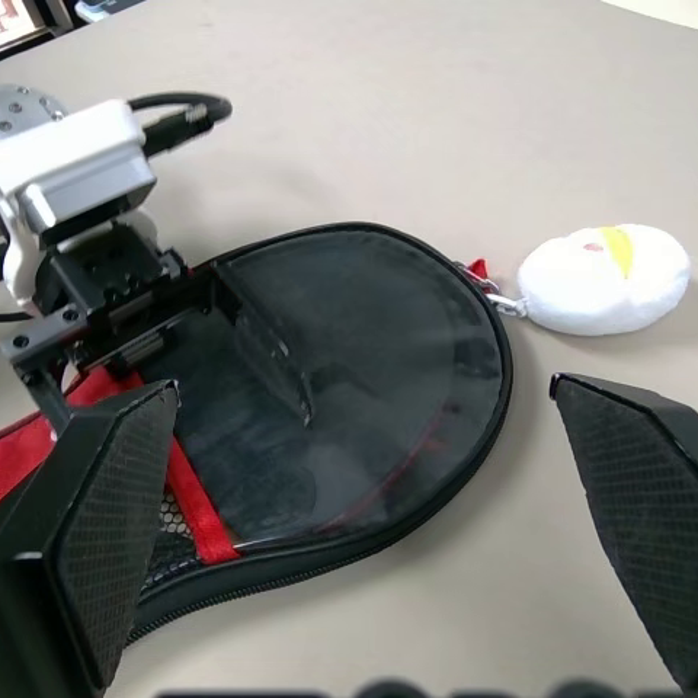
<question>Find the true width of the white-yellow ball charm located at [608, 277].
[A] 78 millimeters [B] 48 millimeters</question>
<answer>B</answer>
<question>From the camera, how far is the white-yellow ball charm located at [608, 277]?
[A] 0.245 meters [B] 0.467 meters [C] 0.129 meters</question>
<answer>A</answer>
